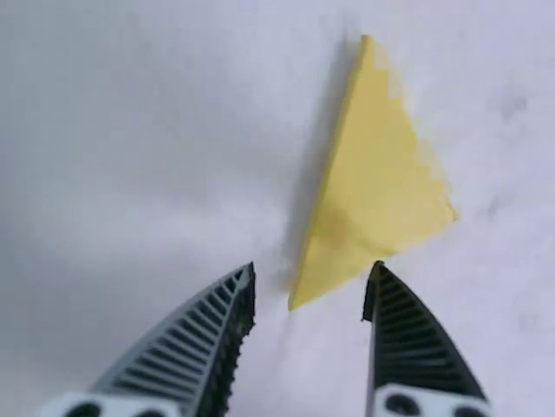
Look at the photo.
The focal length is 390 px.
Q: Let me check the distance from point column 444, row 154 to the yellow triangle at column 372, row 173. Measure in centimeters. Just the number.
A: 2.6
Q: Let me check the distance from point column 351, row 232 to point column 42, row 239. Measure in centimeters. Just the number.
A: 12.3
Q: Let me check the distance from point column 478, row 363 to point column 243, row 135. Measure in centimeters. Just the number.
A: 13.8
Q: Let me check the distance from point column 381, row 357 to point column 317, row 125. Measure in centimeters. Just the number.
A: 8.0
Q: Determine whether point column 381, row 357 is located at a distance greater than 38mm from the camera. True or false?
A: True
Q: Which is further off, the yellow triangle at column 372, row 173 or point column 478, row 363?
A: point column 478, row 363
